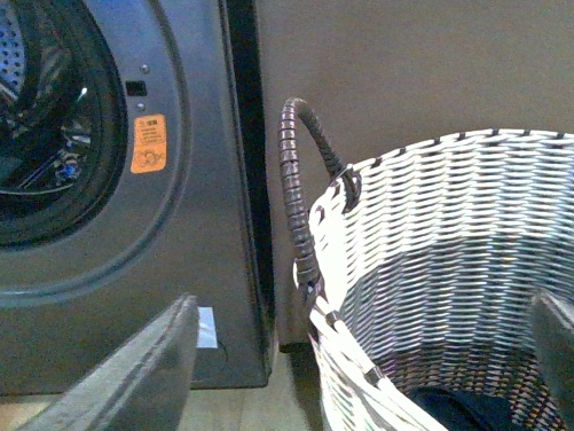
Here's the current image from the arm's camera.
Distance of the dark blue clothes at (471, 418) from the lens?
52.7 cm.

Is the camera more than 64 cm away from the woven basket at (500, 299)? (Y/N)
N.

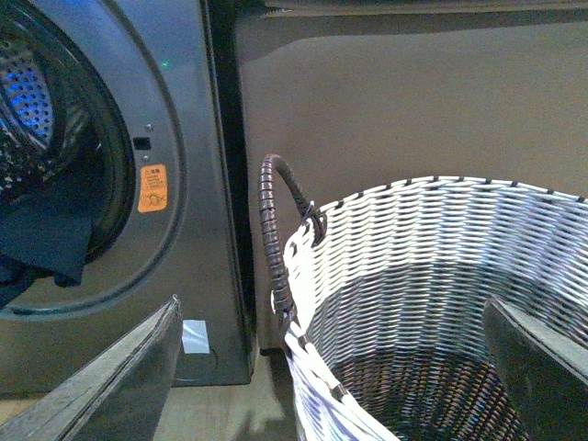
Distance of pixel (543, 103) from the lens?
40.2 cm.

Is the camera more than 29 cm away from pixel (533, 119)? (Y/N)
Y.

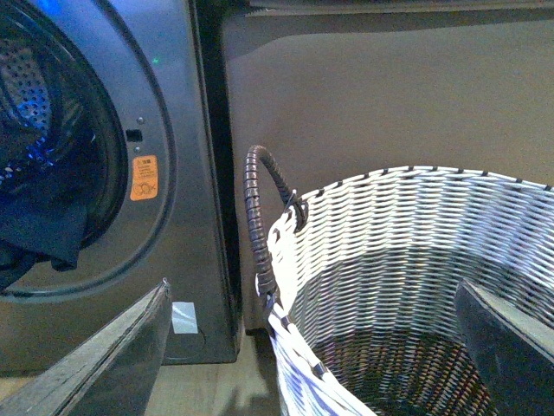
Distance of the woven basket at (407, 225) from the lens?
45.0 cm.

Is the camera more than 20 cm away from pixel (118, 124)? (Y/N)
Y.

